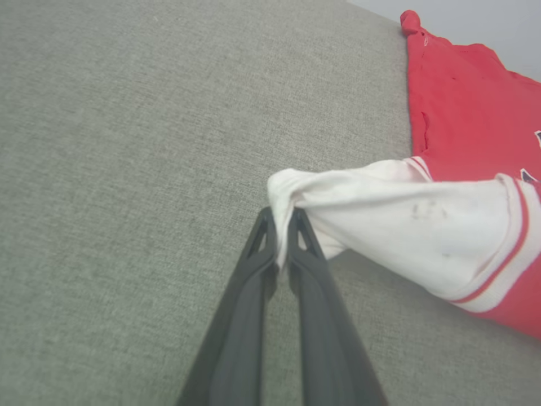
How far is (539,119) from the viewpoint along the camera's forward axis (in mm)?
258

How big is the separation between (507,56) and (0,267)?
787 millimetres

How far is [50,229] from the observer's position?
0.135 m

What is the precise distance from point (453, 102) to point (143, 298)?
0.281 metres

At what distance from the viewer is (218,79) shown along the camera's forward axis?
0.635 feet

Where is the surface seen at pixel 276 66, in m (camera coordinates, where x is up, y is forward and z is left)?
(0.107, 0.213, -0.005)

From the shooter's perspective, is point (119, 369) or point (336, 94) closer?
point (119, 369)

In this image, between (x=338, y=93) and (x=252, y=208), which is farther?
(x=338, y=93)

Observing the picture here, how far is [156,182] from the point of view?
15.1cm

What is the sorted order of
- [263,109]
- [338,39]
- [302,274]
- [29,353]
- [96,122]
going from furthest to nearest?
[338,39] > [263,109] > [96,122] > [29,353] > [302,274]

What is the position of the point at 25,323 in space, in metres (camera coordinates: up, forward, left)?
(-0.050, 0.119, 0.101)

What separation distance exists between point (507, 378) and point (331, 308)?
15.0cm

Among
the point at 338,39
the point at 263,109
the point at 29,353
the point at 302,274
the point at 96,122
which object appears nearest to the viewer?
the point at 302,274

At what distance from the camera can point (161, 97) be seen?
0.177 m

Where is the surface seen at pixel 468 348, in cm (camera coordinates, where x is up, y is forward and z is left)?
(-7.8, 13.7, -10.5)

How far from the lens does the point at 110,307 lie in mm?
126

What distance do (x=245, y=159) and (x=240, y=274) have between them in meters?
0.102

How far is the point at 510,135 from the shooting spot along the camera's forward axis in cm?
22.7

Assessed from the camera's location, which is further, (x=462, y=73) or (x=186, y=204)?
(x=462, y=73)

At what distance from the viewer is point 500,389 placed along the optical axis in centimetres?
13.1

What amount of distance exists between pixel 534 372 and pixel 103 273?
23.0cm

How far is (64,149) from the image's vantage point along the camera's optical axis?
153 mm

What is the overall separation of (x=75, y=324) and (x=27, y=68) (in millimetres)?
160
